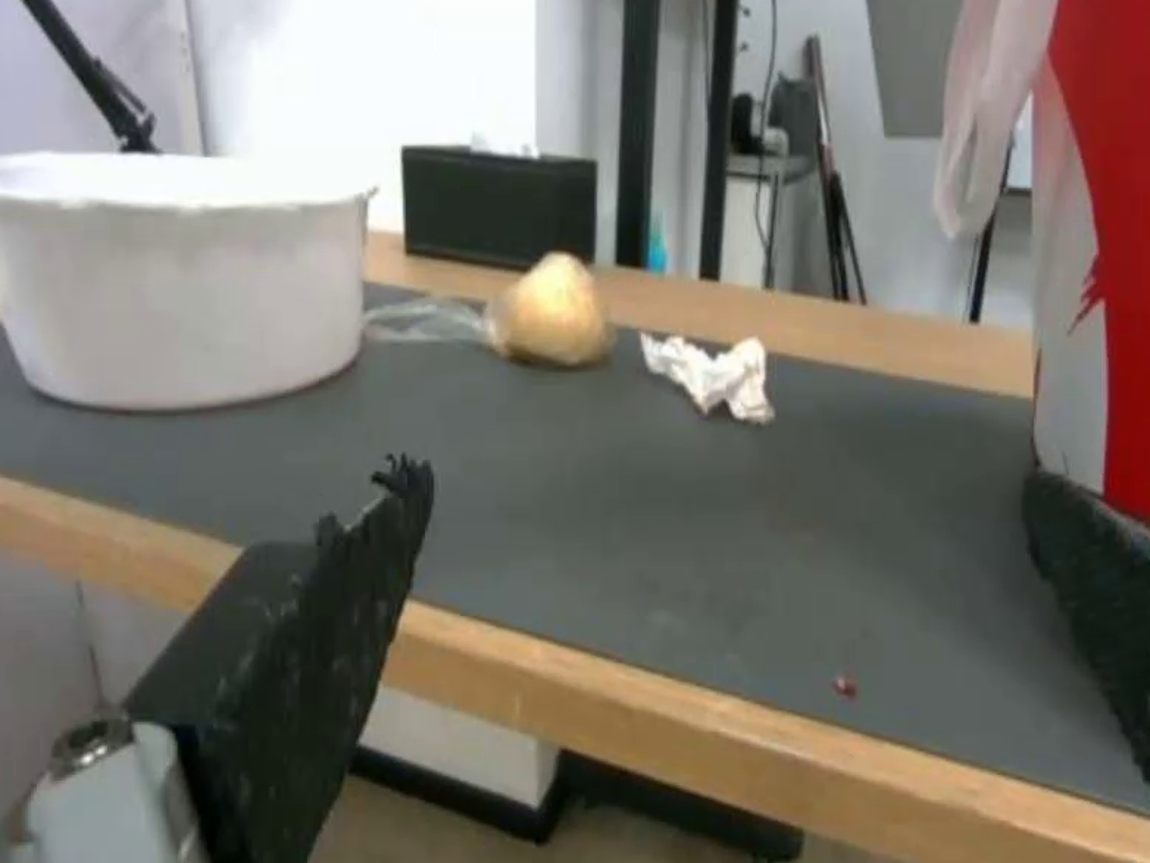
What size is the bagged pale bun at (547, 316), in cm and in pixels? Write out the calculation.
Physical size ≈ 8.5 cm
Opposite edges: (491, 337), (599, 298)
Apparent size = √((599 - 491)² + (337 - 298)²) = 115 px
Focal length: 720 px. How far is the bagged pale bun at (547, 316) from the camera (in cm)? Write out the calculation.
Depth = focal length × physical size / apparent size = 720 × 8.5 / 115 = 53.2 cm
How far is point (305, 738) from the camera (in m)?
0.085
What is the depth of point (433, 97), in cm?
92.6
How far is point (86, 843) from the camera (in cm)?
6.0
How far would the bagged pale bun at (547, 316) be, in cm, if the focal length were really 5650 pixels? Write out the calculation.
Depth = focal length × physical size / apparent size = 5650 × 8.5 / 115 = 417.6 cm
